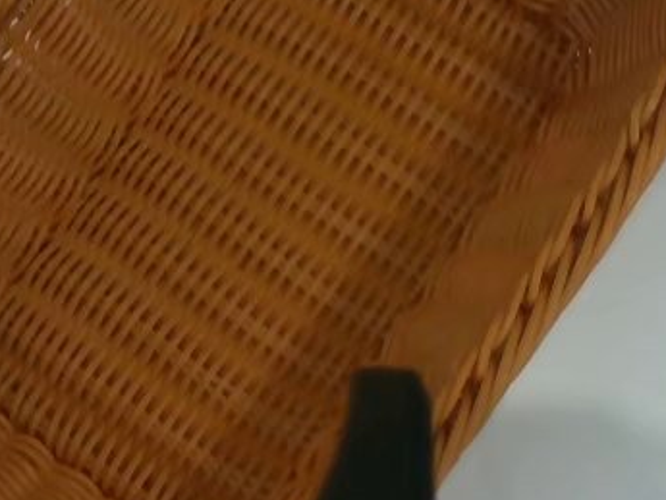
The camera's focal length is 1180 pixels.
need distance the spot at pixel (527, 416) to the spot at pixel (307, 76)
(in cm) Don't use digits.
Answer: sixteen centimetres
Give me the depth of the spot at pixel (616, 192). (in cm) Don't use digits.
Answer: thirty-three centimetres
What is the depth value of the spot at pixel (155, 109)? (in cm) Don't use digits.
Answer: forty-seven centimetres
